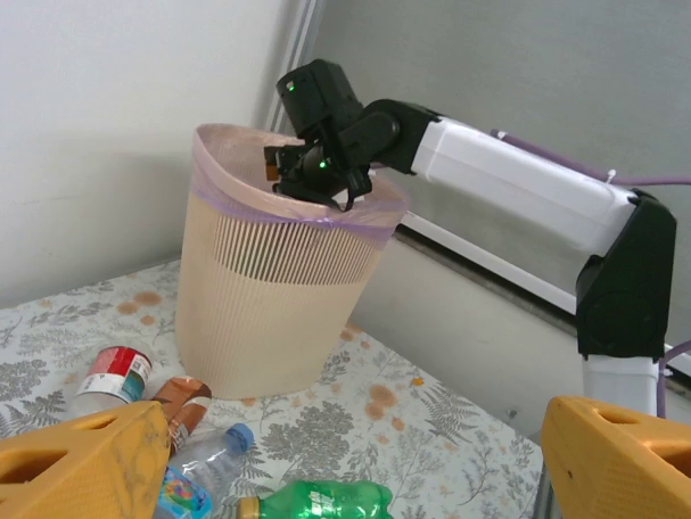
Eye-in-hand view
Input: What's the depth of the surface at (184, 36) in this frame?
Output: 684 millimetres
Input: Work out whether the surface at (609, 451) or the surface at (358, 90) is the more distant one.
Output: the surface at (358, 90)
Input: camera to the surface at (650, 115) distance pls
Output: 644 millimetres
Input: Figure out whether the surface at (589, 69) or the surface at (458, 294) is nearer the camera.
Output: the surface at (589, 69)
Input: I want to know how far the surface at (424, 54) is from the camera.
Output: 780 millimetres
